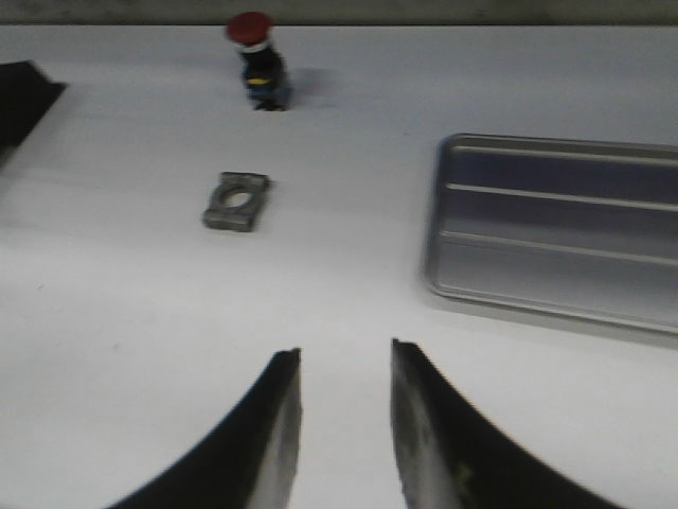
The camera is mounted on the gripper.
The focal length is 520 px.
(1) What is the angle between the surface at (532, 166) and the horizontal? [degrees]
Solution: 1
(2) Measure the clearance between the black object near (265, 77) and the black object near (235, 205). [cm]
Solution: 8
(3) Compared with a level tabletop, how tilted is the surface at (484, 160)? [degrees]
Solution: 0
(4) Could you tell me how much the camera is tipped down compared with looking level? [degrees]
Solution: 55
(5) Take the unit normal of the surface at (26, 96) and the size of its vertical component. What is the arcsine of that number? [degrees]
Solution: 12
